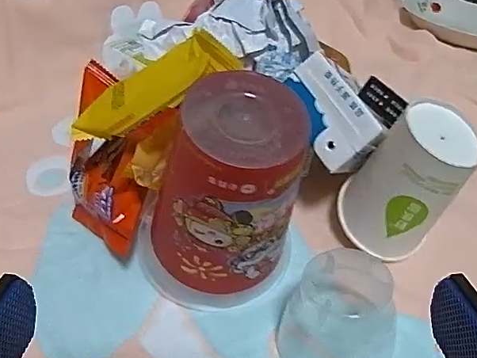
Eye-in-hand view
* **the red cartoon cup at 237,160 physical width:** 6 centimetres
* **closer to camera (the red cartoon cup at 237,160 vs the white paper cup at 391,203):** The red cartoon cup
